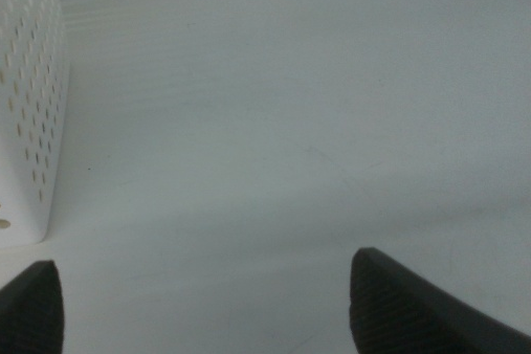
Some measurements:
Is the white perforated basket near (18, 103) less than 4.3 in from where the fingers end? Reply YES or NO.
NO
